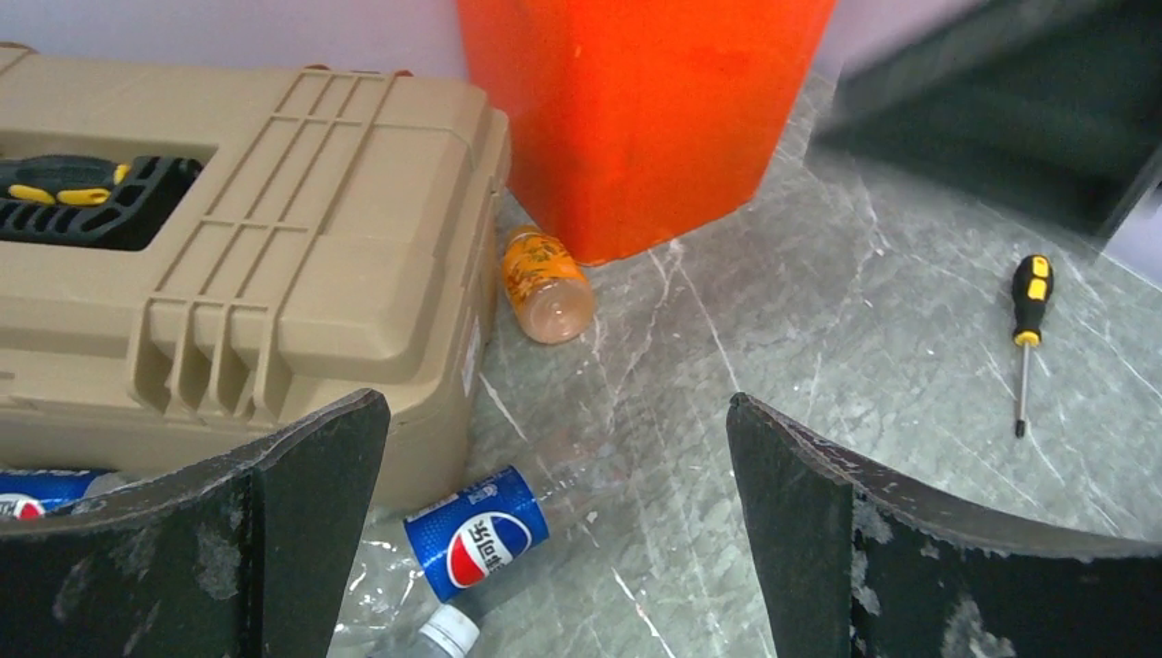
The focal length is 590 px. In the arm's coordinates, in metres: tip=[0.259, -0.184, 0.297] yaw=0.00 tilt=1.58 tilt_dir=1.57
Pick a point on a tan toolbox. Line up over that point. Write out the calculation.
Tan toolbox: at (304, 291)
Going straight down, the gripper lands at: (550, 649)
Offset right in the picture ≈ -0.109 m
Offset up in the picture ≈ 0.092 m
Picture right, in the arm's axes = (cos(yaw), sin(yaw)) = (cos(0.00), sin(0.00)) = (1.000, 0.000)
Picture up, in the arm's axes = (-sin(yaw), cos(yaw)) = (0.000, 1.000)
Move = offset right × picture right + offset up × picture up = -0.109 × (1.000, 0.000) + 0.092 × (0.000, 1.000) = (-0.109, 0.092) m
Target = tip + move = (0.259, -0.184) + (-0.109, 0.092) = (0.150, -0.092) m
Length of the move = √((-0.109)² + 0.092²) = 0.143 m
Lined up before moving (within 0.02 m)? 0.143 ≥ 0.02, so no
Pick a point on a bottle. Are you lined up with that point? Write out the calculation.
Bottle: at (546, 284)
Going straight down, the gripper lands at: (550, 649)
Offset right in the picture ≈ -0.012 m
Offset up in the picture ≈ 0.234 m
Picture right, in the arm's axes = (cos(yaw), sin(yaw)) = (cos(0.00), sin(0.00)) = (1.000, 0.000)
Picture up, in the arm's axes = (-sin(yaw), cos(yaw)) = (0.000, 1.000)
Move = offset right × picture right + offset up × picture up = -0.012 × (1.000, 0.000) + 0.234 × (0.000, 1.000) = (-0.012, 0.234) m
Target = tip + move = (0.259, -0.184) + (-0.012, 0.234) = (0.247, 0.050) m
Length of the move = √((-0.012)² + 0.234²) = 0.234 m
Lined up (within 0.02 m)? 0.234 ≥ 0.02, so no
